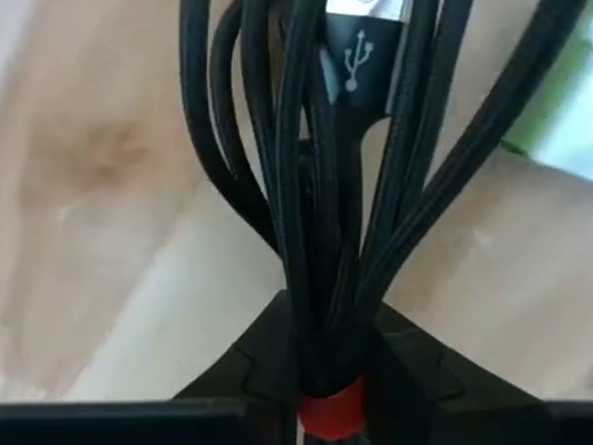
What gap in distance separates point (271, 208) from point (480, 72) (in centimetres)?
5.4

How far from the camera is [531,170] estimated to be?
4.21 inches

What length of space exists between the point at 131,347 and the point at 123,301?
0.015m

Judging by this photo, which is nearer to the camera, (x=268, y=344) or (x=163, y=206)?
(x=268, y=344)

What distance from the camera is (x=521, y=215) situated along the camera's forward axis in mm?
115

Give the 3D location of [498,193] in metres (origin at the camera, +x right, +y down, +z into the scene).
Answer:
(0.049, -0.007, 0.109)

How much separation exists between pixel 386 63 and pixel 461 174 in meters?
0.023

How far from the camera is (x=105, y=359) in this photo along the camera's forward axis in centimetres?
11.4

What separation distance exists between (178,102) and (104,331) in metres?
0.062

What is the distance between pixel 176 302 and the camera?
0.360 feet

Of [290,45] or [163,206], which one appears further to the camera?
[163,206]

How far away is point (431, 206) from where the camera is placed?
0.234ft

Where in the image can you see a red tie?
(327,410)

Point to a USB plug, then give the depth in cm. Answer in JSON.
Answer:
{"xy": [358, 40], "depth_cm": 7.3}

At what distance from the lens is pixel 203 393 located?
0.191 ft

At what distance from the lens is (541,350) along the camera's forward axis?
0.465 ft

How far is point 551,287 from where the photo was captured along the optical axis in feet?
0.422

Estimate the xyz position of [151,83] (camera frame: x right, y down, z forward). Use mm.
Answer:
(-28, -27, 85)
